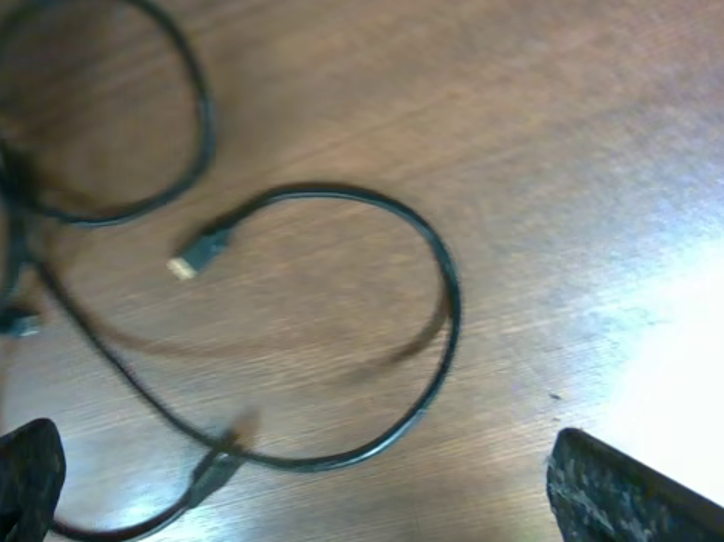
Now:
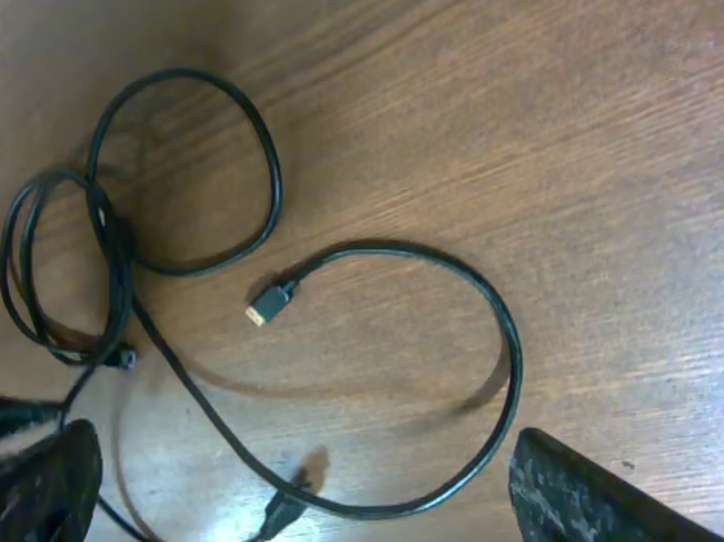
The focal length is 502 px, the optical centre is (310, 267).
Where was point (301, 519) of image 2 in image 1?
[229, 486]
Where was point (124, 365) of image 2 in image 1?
[15, 333]
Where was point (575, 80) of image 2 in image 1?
[514, 22]
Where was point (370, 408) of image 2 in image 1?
[306, 361]
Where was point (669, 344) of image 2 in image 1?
[592, 279]
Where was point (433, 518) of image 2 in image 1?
[373, 467]
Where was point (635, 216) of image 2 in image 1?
[566, 157]
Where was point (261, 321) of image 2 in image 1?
[186, 274]
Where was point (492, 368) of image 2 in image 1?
[431, 313]
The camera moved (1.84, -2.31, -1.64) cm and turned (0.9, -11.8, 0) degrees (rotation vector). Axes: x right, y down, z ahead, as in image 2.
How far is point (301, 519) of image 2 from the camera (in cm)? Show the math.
Same point in image 1: (229, 486)
Lens distortion: small
Corrected for the turn = (229, 486) rotated by (-0.9, 11.8, 0) degrees = (333, 493)
Parallax in x = 333 - 301 = 32 px
Pixels from centre = 333 - 310 = 23 px
Depth = (focal length * move right - pixels from centre * move ahead) / parallax = (502 * 1.84 - 23 * (-1.64)) / 32 = (923.68 - (-37.72)) / 32 = 961.4 / 32 = 30.0 cm
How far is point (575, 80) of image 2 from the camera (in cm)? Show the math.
Same point in image 1: (514, 22)
Lens distortion: small
Corrected for the turn = (514, 22) rotated by (-0.9, 11.8, 0) degrees = (645, 4)
Parallax in y = 4 - 80 = -76 px
Pixels from centre = 4 - 267 = -263 px
Depth = (focal length * move down - pixels from centre * move ahead) / parallax = (502 * (-2.31) - (-263) * (-1.64)) / (-76) = (-1159.62 - 431.32) / (-76) = -1590.94 / (-76) = 20.9 cm
